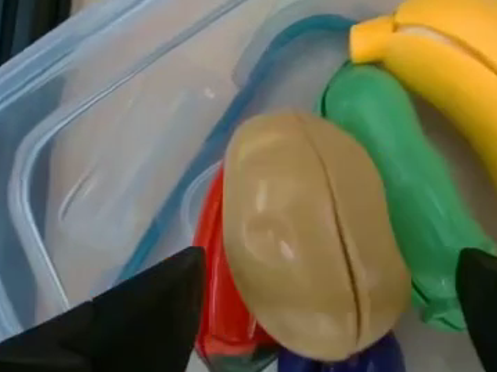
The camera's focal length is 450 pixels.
Query: To put the yellow banana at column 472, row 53 at the image centre by turning the camera, should the camera turn right or left?
(A) left
(B) right
Result: B
Query: If depth keying removed only the more distant of the tupperware and the tan potato, would the tan potato stay in the picture?
(A) yes
(B) no
Result: A
Query: With only the camera's flash lighting them and equally reflective surfaces, which should I tell someone will look dimmer, the red pepper at column 236, row 346 or the tupperware?
(A) the tupperware
(B) the red pepper
Result: A
Query: If this photo were mirrored horizontally, which would appear on the right, the tupperware or the tan potato?
(A) the tan potato
(B) the tupperware
Result: B
Query: To check whether a tray fits between them, you run a ruler from the yellow banana toward the tan potato. Which way in the picture does it point, right or left?
(A) right
(B) left
Result: B
Query: If you kept only the pixel columns with index below width / 2, would the tupperware still be visible?
(A) yes
(B) no
Result: A
